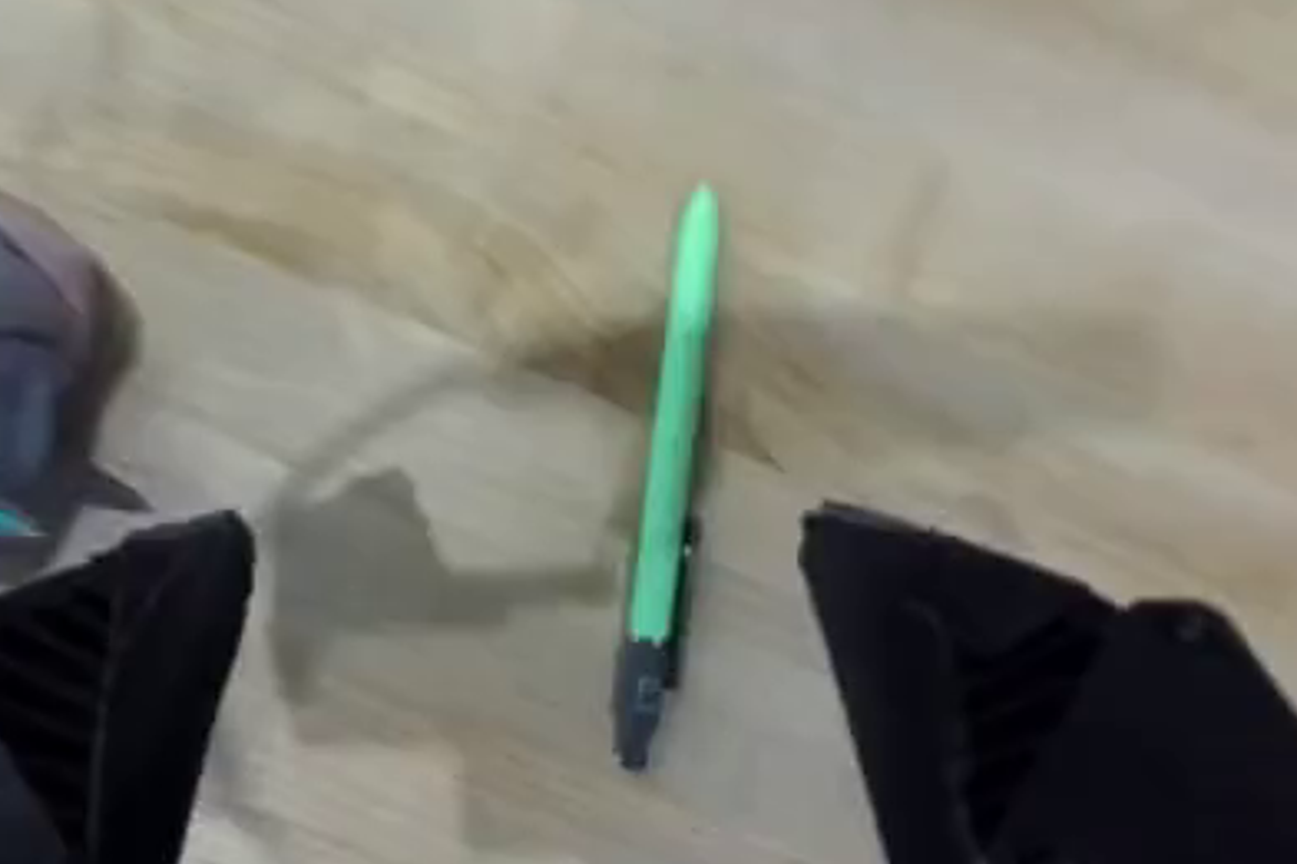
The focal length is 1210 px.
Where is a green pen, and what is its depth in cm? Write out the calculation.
Pixel: (650, 657)
Edges: (633, 770), (713, 192)
Size in the image = sqrt((713 - 633)^2 + (770 - 192)^2) = 584 px
Actual size: about 14.5 cm
Depth = focal length * actual size / size in the image = 1210 * 14.5 / 584 = 30.0 cm
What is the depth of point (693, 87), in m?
0.307
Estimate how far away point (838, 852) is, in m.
0.309
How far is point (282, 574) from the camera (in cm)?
30.8
